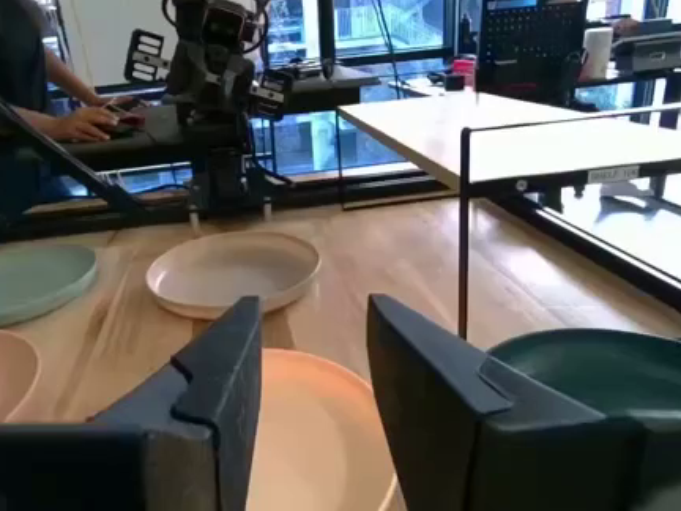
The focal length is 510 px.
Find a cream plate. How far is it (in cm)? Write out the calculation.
Position in the image: (224, 267)
Edge pixels: (149, 286), (319, 262)
Apparent size = √((319 - 149)² + (286 - 262)²) = 172 px
Physical size ≈ 18.4 cm
Depth = focal length × physical size / apparent size = 510 × 18.4 / 172 = 54.6 cm
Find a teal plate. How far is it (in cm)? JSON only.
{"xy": [11, 284], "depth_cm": 59.6}
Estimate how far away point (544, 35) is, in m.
2.22
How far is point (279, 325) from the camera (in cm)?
46.1
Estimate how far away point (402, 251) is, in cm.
58.7
